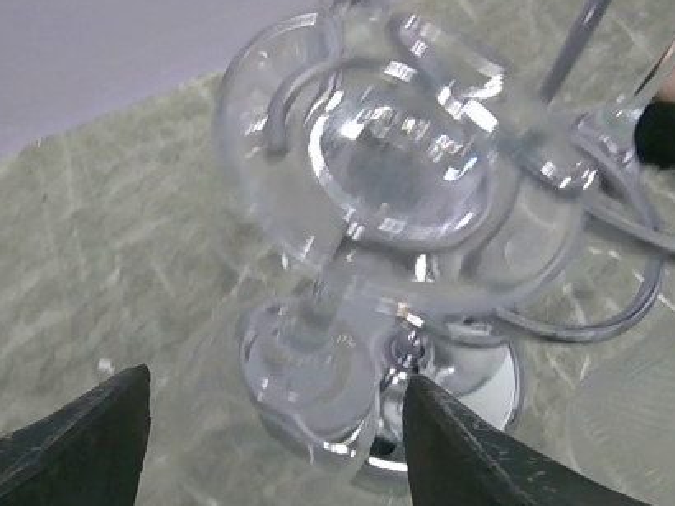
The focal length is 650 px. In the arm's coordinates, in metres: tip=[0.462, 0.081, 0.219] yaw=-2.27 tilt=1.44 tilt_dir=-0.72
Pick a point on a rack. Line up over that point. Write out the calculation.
Rack: pixel (590, 12)
Going straight down, the gripper lands at: (275, 388)
Error right in the picture ≈ 0.079 m
Error up in the picture ≈ 0.098 m
Picture right, in the arm's axes = (cos(yaw), sin(yaw)) = (cos(-2.27), sin(-2.27)) = (-0.644, -0.765)
Picture up, in the arm's axes = (-sin(yaw), cos(yaw)) = (0.765, -0.644)
Move = error right × picture right + error up × picture up = 0.079 × (-0.644, -0.765) + 0.098 × (0.765, -0.644) = (0.024, -0.124) m
Target = tip + move = (0.462, 0.081) + (0.024, -0.124) = (0.486, -0.043) m
Length of the move = √(0.024² + (-0.124)²) = 0.126 m
Already lined up (within 0.02 m)? 0.126 ≥ 0.02, so no
